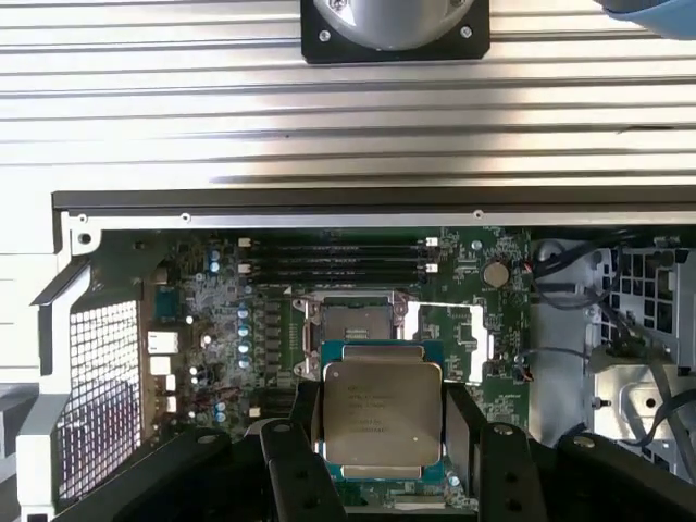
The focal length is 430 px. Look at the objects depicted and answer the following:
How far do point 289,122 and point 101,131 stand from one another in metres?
0.167

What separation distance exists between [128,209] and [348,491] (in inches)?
11.31

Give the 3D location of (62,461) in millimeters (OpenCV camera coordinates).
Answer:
(-152, 104, 225)

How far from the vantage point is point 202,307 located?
0.355 meters

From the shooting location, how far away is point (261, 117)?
0.376 meters

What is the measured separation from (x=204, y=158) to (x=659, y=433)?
39.7 centimetres

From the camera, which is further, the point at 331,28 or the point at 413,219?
the point at 331,28

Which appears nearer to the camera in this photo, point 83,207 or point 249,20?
point 83,207

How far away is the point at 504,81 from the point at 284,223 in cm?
27.2

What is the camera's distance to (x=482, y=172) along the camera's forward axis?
0.373 meters

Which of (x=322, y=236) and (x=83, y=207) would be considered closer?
(x=83, y=207)

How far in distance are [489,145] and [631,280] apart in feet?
0.510

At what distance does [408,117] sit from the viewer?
1.222 feet

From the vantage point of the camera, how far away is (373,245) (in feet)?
1.151

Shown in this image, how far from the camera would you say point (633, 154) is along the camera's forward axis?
370 mm

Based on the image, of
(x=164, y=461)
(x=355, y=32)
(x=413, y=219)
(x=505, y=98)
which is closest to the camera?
(x=164, y=461)

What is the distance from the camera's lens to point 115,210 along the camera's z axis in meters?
0.203

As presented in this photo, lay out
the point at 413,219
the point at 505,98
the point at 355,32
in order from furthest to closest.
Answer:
1. the point at 505,98
2. the point at 355,32
3. the point at 413,219

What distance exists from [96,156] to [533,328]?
1.347 ft

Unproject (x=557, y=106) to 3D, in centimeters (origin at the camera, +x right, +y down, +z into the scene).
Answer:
(18.0, -13.9, 36.9)

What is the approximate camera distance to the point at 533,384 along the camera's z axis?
370 mm

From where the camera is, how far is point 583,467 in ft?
0.331

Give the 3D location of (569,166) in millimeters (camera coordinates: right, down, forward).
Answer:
(192, -86, 371)
